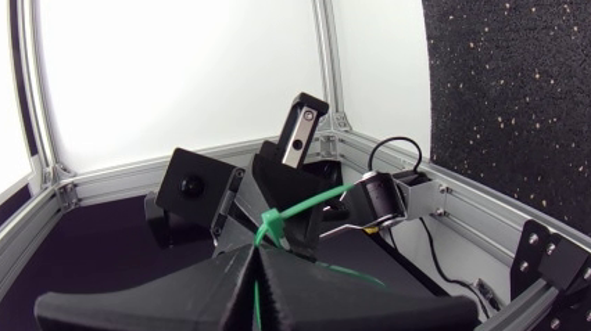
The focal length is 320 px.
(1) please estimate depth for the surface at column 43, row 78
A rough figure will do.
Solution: Approximately 0.57 metres
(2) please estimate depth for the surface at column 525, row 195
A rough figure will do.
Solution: Approximately 0.32 metres
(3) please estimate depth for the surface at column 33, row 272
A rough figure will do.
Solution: Approximately 1.82 metres
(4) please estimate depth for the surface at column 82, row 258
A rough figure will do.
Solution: Approximately 2.13 metres
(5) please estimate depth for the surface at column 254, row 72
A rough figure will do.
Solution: Approximately 0.76 metres
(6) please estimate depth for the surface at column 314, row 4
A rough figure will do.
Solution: Approximately 0.74 metres
